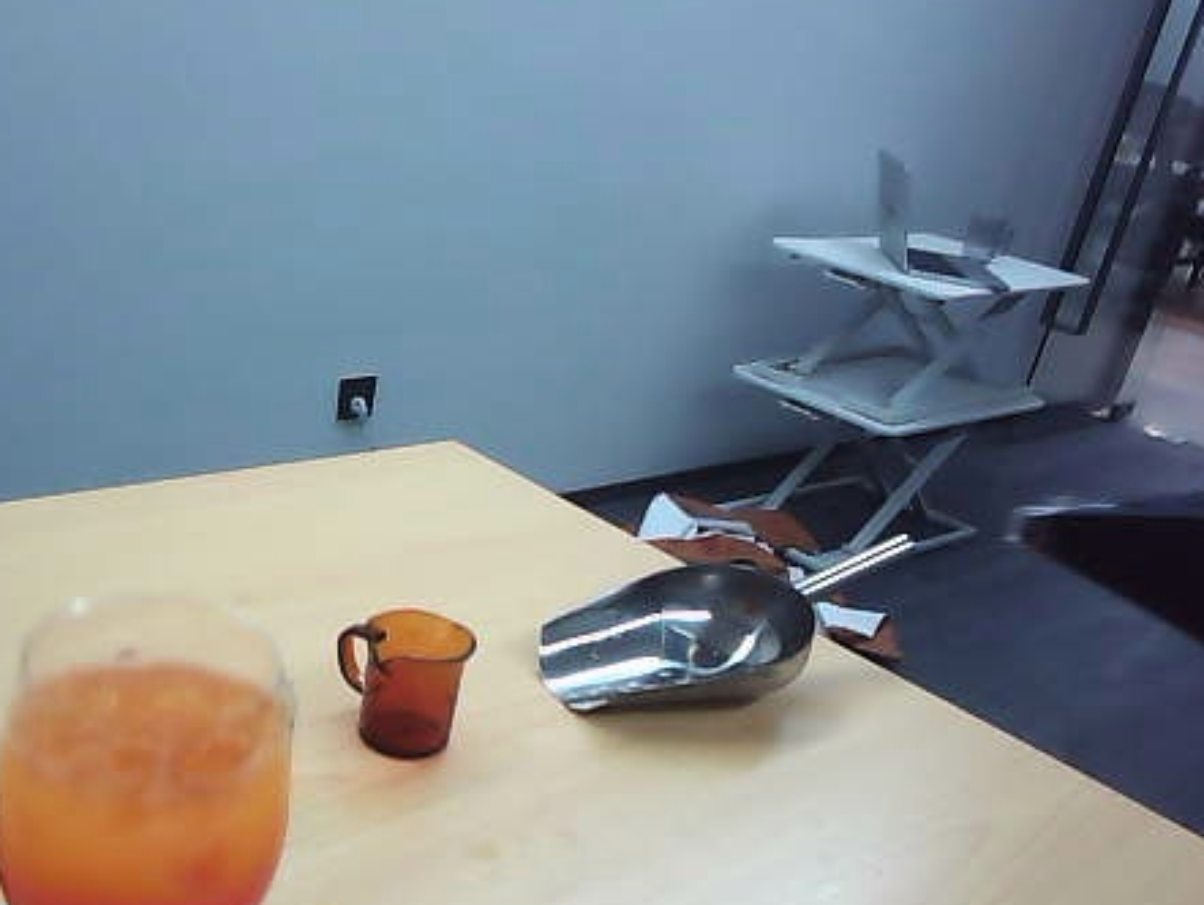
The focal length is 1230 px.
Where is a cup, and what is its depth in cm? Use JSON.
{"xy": [418, 650], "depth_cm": 64.6}
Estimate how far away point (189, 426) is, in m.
2.283
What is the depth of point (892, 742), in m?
0.736
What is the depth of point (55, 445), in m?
2.116
